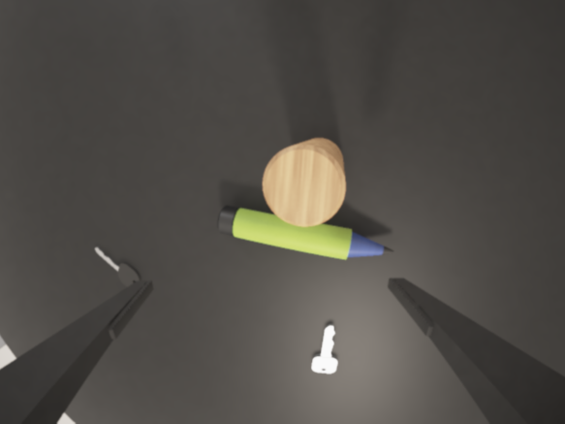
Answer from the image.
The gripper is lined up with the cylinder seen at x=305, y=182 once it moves 1.1 centimetres to the right and 4.0 centimetres up.
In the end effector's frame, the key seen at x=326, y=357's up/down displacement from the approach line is 9.8 centimetres down.
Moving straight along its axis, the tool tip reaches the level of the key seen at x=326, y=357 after 6.2 centimetres.
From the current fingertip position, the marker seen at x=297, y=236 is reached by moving 1.4 centimetres to the right, 0.4 centimetres up and 4.9 centimetres forward.
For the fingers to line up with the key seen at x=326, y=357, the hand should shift 4.2 centimetres to the right.
